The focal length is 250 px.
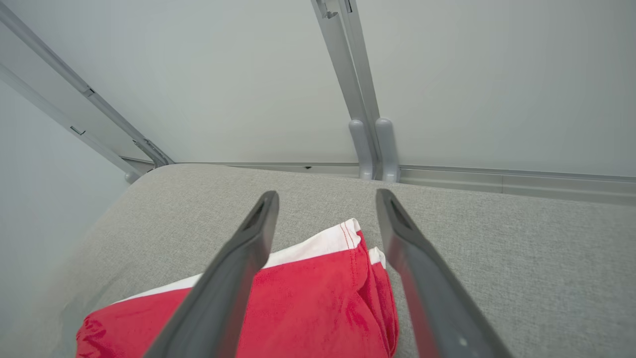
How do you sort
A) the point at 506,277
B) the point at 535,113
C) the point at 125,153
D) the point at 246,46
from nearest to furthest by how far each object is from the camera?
the point at 506,277 → the point at 535,113 → the point at 246,46 → the point at 125,153

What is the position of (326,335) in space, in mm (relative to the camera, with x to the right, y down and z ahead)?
(7, 134, 208)

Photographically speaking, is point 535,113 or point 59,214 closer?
point 535,113

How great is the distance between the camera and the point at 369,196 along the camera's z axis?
31.1cm

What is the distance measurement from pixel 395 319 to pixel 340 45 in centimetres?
45.7

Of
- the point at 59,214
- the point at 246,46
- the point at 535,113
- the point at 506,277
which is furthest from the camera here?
the point at 59,214

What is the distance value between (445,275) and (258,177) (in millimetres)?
368

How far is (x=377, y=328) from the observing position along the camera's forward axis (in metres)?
0.202

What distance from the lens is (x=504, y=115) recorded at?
449 millimetres

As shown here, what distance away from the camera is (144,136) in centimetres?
109.6

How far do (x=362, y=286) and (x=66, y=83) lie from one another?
1.259 metres

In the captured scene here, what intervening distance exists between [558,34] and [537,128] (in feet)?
0.567

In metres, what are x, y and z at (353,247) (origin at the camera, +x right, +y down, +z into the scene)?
(0.036, 0.072, 0.255)

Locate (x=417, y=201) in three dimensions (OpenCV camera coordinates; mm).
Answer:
(115, 26, 283)

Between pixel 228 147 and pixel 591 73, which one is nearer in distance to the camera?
pixel 591 73

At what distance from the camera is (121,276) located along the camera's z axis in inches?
13.57

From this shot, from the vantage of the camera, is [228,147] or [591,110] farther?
[228,147]

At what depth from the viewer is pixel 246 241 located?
8.2cm

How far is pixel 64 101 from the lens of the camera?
2.806ft

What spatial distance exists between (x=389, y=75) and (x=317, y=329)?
1.464 feet

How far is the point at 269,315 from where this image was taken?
0.234 meters

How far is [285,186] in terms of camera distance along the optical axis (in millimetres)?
369

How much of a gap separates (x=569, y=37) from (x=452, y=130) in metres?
0.226
